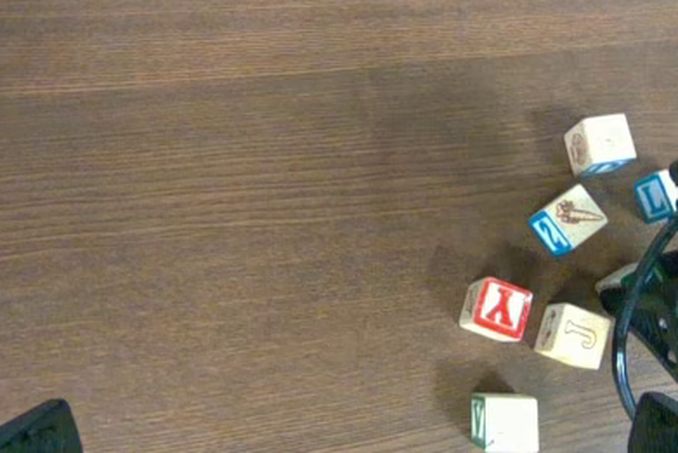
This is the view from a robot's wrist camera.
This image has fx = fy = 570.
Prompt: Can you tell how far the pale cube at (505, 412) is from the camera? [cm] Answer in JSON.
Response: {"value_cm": 32.0}

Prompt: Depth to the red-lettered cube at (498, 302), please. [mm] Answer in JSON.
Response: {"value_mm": 332}

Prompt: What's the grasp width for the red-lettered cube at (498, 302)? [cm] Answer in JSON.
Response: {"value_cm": 3.6}

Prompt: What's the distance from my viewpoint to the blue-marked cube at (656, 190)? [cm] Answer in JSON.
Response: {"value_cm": 36.5}

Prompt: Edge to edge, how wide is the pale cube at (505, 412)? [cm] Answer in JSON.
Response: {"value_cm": 3.6}

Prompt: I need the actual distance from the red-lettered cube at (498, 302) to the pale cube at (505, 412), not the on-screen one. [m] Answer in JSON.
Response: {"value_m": 0.062}

